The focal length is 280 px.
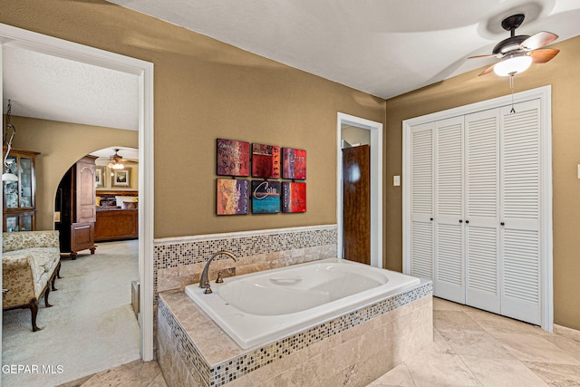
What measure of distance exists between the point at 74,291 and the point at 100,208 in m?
4.50

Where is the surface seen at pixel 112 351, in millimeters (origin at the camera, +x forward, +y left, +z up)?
(2199, 1383, -1231)

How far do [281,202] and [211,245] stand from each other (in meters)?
0.80

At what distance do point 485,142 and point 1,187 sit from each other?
3904 millimetres

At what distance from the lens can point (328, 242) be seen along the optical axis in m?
3.11

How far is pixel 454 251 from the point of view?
3074 millimetres

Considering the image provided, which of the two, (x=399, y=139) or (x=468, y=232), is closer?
(x=468, y=232)

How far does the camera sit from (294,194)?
2875 millimetres

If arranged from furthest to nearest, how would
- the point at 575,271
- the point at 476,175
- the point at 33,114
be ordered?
the point at 33,114, the point at 476,175, the point at 575,271

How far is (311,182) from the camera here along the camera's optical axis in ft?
9.96

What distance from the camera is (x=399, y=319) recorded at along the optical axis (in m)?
1.96

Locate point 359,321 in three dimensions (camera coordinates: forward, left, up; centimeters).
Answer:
(170, -42, -77)

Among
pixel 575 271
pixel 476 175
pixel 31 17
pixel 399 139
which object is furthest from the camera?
pixel 399 139

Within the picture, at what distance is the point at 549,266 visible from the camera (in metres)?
2.41

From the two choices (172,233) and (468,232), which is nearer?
(172,233)

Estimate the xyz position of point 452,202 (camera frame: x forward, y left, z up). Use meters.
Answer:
(3.09, -1.78, -0.10)

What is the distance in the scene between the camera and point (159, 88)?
2.11 metres

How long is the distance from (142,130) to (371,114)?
8.82 feet

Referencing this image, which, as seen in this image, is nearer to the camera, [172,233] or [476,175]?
[172,233]

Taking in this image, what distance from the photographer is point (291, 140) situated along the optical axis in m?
2.86

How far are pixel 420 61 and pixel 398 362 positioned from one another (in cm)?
262

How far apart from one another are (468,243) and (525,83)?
1.60 metres

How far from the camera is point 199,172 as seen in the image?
2291 millimetres
